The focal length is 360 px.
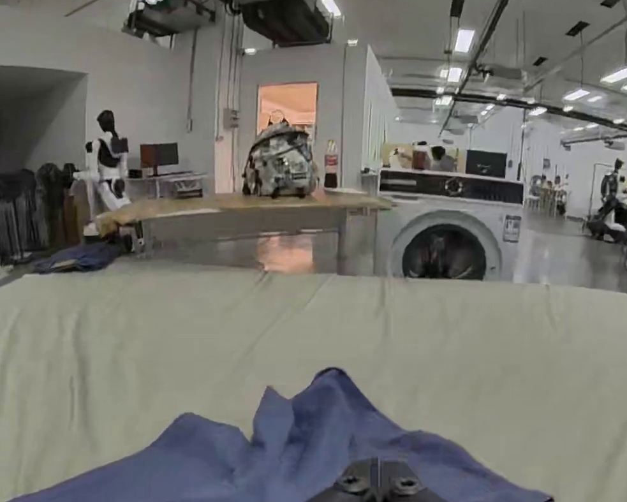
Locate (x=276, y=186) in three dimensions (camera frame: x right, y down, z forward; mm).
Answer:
(-137, -235, 1317)

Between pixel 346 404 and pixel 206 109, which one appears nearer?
pixel 346 404

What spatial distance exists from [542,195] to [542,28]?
12.626 feet

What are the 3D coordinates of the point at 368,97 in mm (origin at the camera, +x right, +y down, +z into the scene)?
(916, -2860, 6332)

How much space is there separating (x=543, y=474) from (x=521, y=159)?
25.513ft

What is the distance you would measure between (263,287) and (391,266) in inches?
29.76

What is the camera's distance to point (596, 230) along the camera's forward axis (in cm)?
519.5

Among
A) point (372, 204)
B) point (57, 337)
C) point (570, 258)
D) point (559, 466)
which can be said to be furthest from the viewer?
point (570, 258)

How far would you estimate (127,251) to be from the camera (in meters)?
1.208

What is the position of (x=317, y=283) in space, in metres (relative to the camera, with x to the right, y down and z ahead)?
(0.010, 0.078, 0.875)

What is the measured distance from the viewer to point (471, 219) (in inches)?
51.94

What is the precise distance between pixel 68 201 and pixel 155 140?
1922 mm

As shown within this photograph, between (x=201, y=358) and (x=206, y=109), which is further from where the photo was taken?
(x=206, y=109)

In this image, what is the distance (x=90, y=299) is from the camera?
75.8 cm

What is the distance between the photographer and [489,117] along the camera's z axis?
6.834 m

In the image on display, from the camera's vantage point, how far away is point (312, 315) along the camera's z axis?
0.683 meters

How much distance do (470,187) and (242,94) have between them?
6.255m

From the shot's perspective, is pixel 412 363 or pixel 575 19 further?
pixel 575 19

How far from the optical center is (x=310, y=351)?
0.546 meters

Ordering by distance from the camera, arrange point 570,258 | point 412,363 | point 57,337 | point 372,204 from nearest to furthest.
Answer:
point 412,363 < point 57,337 < point 372,204 < point 570,258

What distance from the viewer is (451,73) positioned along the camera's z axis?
279.92 inches

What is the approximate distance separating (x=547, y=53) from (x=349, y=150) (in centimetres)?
507.6

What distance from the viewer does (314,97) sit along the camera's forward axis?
6.344 meters
